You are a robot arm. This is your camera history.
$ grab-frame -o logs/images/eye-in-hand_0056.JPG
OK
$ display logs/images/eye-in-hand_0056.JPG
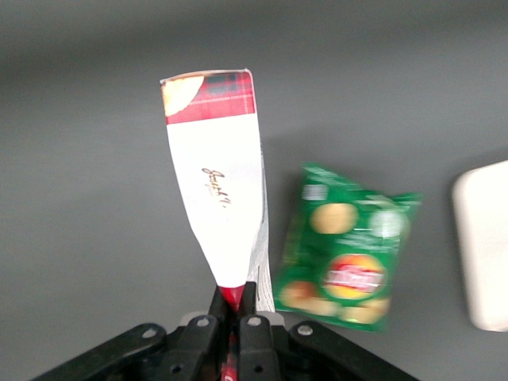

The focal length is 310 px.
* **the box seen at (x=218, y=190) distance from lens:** 0.120 m.
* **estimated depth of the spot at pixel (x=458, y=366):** 0.495 m.
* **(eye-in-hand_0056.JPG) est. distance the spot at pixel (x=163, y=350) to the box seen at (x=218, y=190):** 0.060 m.
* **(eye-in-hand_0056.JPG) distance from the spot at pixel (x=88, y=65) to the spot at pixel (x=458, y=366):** 0.706 m.
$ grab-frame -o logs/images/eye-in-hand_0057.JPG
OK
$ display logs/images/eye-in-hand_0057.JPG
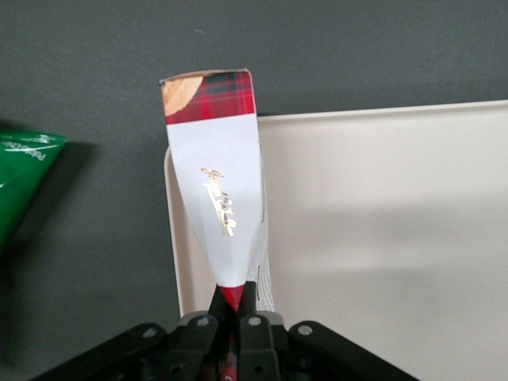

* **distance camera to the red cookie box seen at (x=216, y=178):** 0.124 m.
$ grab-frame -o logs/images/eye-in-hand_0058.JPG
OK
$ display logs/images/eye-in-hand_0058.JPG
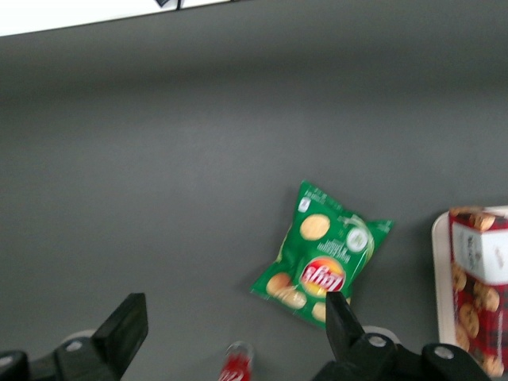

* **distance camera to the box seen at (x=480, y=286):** 0.434 m.
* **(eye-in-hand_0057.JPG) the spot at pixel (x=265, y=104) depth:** 0.237 m.
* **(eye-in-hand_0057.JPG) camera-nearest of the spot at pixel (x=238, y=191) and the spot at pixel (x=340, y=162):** The spot at pixel (x=238, y=191).
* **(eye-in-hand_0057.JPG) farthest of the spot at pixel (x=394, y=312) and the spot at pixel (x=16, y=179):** The spot at pixel (x=394, y=312).
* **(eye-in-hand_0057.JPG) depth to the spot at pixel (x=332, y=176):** 0.241 m.
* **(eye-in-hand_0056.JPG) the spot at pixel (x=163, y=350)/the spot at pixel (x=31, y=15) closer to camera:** The spot at pixel (x=163, y=350).
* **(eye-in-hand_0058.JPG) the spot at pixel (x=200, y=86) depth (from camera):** 0.548 m.
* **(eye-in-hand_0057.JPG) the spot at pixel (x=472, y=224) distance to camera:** 0.247 m.
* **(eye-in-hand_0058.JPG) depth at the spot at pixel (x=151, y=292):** 0.571 m.
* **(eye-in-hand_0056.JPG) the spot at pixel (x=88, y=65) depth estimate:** 0.390 m.
